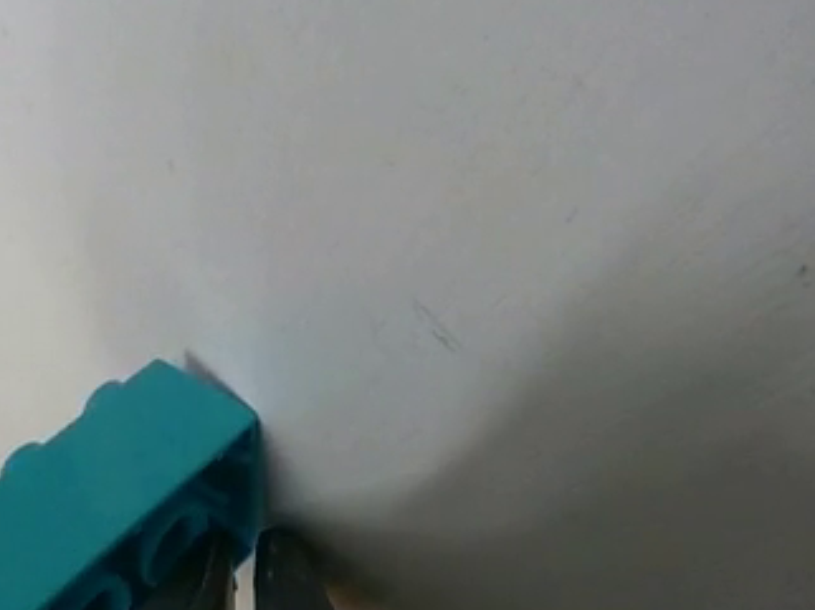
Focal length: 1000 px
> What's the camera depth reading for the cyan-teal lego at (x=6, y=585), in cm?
11.6 cm
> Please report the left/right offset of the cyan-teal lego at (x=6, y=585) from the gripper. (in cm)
left: 2.7 cm
